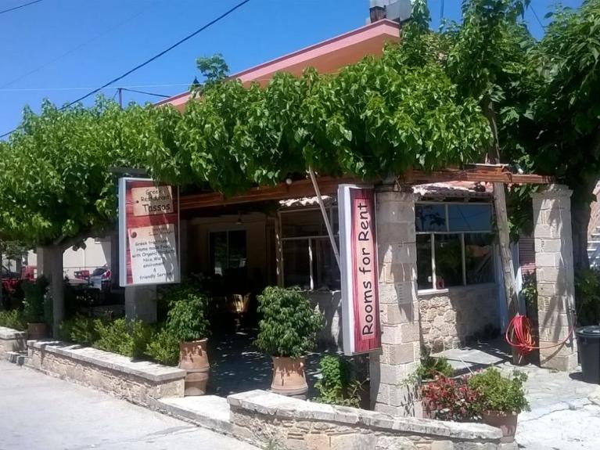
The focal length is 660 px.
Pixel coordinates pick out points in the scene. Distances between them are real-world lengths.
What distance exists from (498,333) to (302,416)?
8.19m

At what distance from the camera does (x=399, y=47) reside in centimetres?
927

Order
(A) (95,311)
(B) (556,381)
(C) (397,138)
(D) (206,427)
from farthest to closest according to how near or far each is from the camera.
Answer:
(A) (95,311) > (B) (556,381) > (D) (206,427) > (C) (397,138)

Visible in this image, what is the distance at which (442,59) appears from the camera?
10.2 m

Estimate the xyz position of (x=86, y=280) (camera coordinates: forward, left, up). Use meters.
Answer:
(32.87, 10.52, -2.74)

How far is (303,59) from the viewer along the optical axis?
45.8 ft

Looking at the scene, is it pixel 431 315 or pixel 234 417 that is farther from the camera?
pixel 431 315

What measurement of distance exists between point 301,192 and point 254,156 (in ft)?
2.98

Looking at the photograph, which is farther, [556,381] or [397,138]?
[556,381]

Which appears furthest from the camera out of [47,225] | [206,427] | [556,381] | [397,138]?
[47,225]

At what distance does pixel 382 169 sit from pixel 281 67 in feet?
25.7

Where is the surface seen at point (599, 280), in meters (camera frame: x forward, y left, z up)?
(10.88, -4.96, -0.92)

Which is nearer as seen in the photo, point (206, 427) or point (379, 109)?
point (379, 109)

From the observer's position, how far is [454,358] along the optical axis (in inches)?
458

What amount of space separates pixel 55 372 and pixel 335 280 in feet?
17.9

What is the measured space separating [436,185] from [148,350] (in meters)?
5.86

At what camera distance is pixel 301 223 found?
1377 cm

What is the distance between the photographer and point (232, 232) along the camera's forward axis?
17851 millimetres

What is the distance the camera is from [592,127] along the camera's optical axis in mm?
9381

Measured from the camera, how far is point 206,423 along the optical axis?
8055 mm

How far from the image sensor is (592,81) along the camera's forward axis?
8939mm

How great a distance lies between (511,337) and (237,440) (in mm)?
5293

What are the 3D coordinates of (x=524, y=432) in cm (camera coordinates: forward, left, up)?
(767, -261, -241)
